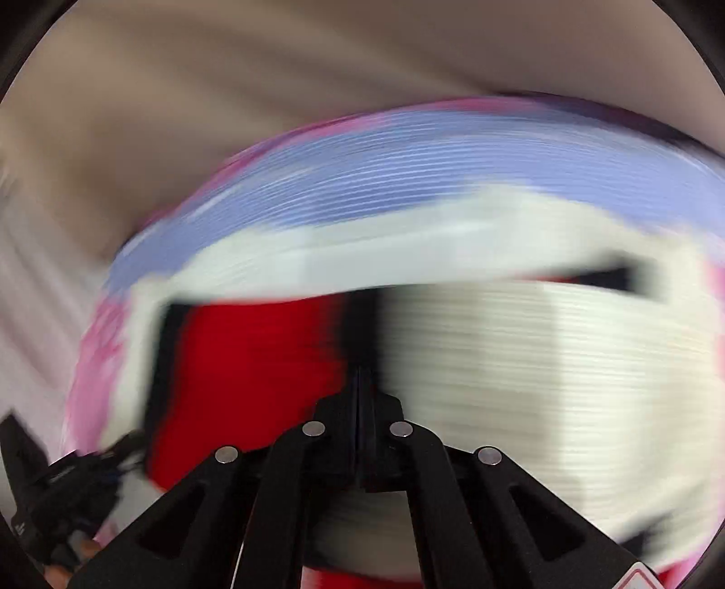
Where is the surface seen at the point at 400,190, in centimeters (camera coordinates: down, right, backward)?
(-8.8, 2.9, -20.6)

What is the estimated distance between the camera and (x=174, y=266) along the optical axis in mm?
297

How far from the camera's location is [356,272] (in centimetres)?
18.3

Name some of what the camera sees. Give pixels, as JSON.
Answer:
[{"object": "sweater", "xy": [521, 362]}]

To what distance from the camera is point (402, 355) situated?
0.467ft

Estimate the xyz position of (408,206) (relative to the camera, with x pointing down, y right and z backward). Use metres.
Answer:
(-0.070, 0.033, -0.195)

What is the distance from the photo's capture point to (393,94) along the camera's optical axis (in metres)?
0.268

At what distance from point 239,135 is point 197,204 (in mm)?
127

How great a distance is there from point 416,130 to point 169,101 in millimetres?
351

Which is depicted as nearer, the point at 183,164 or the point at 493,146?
the point at 493,146

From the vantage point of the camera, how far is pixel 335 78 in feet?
0.819

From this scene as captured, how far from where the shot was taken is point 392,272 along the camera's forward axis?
0.174 m

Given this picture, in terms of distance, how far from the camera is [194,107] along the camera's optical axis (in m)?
0.275

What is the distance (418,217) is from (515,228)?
6.8cm

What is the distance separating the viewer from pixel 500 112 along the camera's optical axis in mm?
221

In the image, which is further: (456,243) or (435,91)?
(435,91)

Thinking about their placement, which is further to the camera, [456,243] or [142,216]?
[142,216]

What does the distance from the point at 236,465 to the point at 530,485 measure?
0.074m
